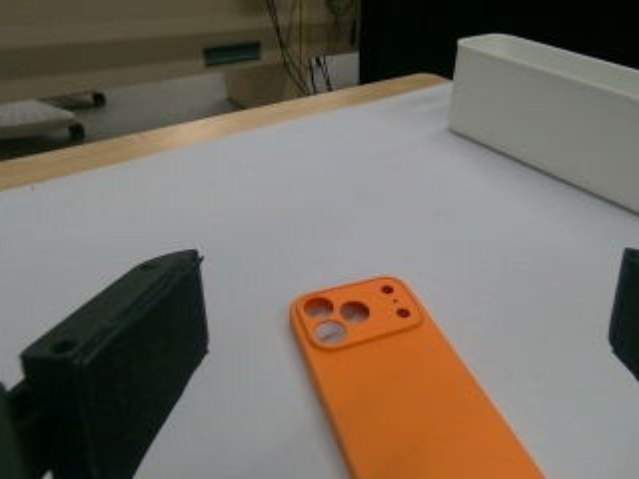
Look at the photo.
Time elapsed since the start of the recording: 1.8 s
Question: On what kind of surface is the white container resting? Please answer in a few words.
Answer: A white tabletop with a wooden edge

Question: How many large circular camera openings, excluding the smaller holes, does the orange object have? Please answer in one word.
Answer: Three

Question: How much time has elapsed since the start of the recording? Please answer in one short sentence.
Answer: The elapsed time is 1.8 seconds.

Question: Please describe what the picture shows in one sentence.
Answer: An orange phone case lies on a white surface between two dark gripper fingers, with a white rectangular container behind it and cables visible in the background.

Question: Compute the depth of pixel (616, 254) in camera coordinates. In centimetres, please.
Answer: Pixel (616, 254) sits about 31.2cm away.

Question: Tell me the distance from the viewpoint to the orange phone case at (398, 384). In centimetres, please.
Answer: Depth: 20.8cm.

